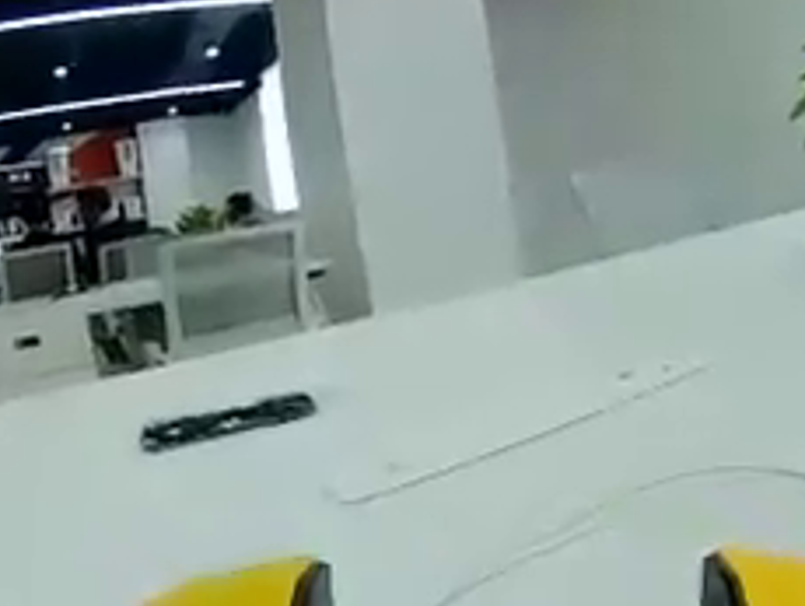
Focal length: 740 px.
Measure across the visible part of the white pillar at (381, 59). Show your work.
Real size: about 84.0 cm
Endpoints: (284, 74), (488, 44)
Size in pixels = sqrt((488 - 284)^2 + (74 - 44)^2) = 206 px
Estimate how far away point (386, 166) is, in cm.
270.1
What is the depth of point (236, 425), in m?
0.562
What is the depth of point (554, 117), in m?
3.642
